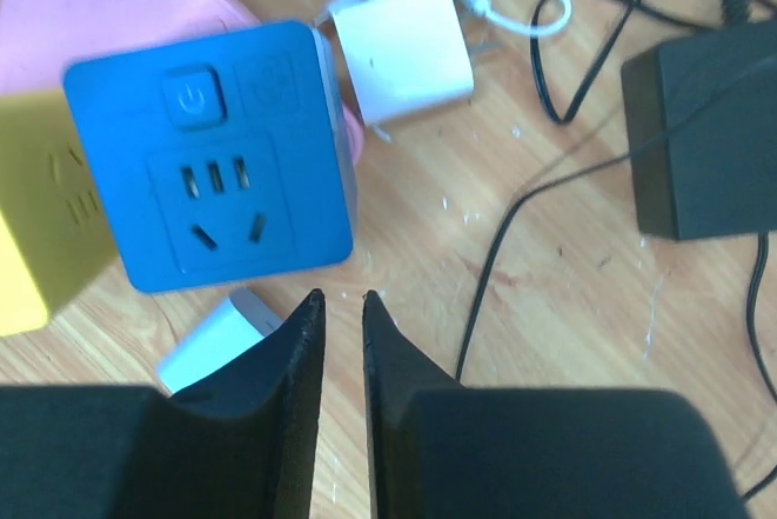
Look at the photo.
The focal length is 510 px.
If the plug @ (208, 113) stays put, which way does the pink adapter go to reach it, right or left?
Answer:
right
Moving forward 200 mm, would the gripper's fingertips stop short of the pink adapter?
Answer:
nope
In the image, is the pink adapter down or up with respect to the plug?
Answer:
up
